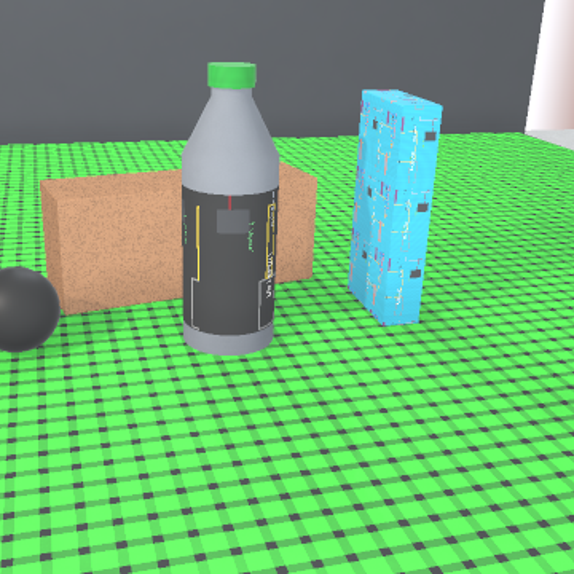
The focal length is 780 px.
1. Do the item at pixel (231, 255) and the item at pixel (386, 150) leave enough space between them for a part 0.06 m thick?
yes
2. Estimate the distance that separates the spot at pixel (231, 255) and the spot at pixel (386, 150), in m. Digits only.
0.14
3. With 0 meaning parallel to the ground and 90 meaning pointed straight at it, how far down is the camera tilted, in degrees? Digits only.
22
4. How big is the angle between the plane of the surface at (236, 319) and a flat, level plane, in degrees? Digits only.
90
